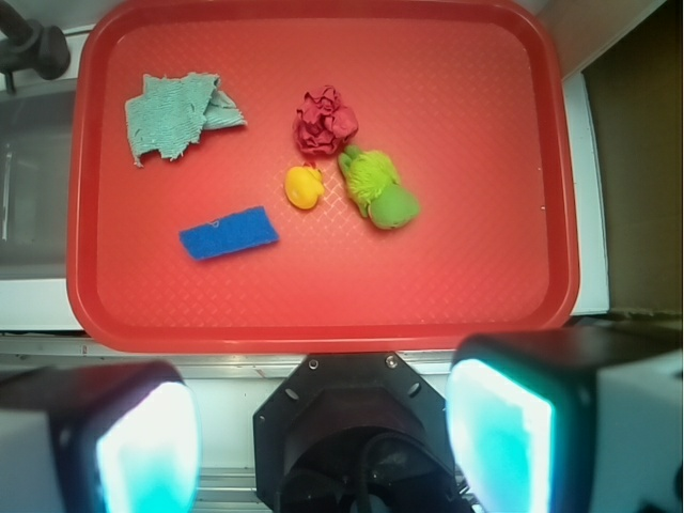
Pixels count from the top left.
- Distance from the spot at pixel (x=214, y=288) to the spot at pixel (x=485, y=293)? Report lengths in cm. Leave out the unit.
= 22.1
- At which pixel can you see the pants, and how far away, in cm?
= no pants visible
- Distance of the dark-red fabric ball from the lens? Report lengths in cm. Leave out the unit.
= 26.3
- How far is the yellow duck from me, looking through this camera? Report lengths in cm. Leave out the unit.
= 26.7
